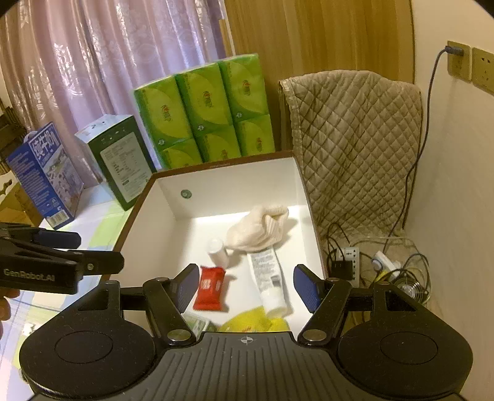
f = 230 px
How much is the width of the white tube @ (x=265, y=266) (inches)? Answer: 1.3in
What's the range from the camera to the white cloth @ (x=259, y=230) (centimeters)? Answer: 33.1cm
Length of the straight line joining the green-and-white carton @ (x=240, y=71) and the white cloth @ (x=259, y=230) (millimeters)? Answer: 300mm
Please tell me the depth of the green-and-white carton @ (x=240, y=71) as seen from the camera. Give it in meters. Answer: 0.381m
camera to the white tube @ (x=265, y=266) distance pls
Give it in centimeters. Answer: 33.0cm
